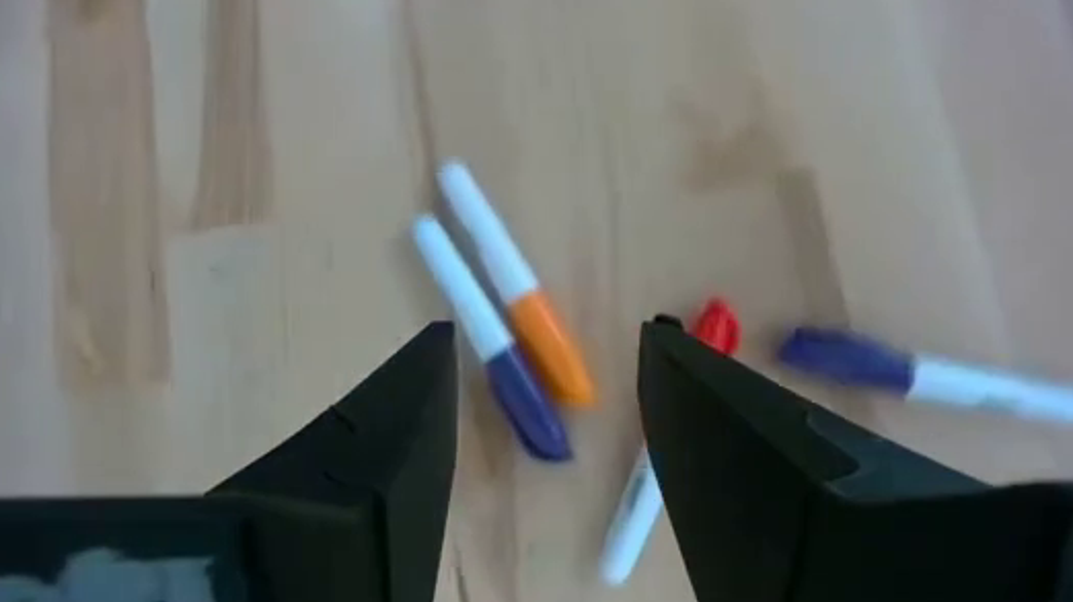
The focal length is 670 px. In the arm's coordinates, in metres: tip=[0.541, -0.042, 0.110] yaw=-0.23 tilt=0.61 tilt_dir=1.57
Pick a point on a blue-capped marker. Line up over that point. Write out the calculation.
Blue-capped marker: pixel (529, 409)
Where the gripper would land: (582, 377)
Gap right in the picture ≈ -0.016 m
Gap up in the picture ≈ -0.010 m
Picture right, in the arm's axes = (cos(yaw), sin(yaw)) = (cos(-0.23), sin(-0.23)) = (0.974, -0.228)
Picture up, in the arm's axes = (-sin(yaw), cos(yaw)) = (0.228, 0.974)
Move = gap right × picture right + gap up × picture up = -0.016 × (0.974, -0.228) + (-0.010) × (0.228, 0.974) = (-0.018, -0.006) m
Target = tip + move = (0.541, -0.042) + (-0.018, -0.006) = (0.523, -0.048) m
Length of the move = √((-0.018)² + (-0.006)²) = 0.019 m
Already lined up (within 0.02 m)? 0.019 < 0.02, so yes
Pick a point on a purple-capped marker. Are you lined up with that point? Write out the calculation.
Purple-capped marker: pixel (839, 356)
Where the gripper would land: (582, 377)
Gap right in the picture ≈ 0.074 m
Gap up in the picture ≈ 0.005 m
Picture right, in the arm's axes = (cos(yaw), sin(yaw)) = (cos(-0.23), sin(-0.23)) = (0.974, -0.228)
Picture up, in the arm's axes = (-sin(yaw), cos(yaw)) = (0.228, 0.974)
Move = gap right × picture right + gap up × picture up = 0.074 × (0.974, -0.228) + 0.005 × (0.228, 0.974) = (0.073, -0.012) m
Target = tip + move = (0.541, -0.042) + (0.073, -0.012) = (0.614, -0.054) m
Length of the move = √(0.073² + (-0.012)²) = 0.074 m
Lined up (within 0.02 m)? 0.074 ≥ 0.02, so no
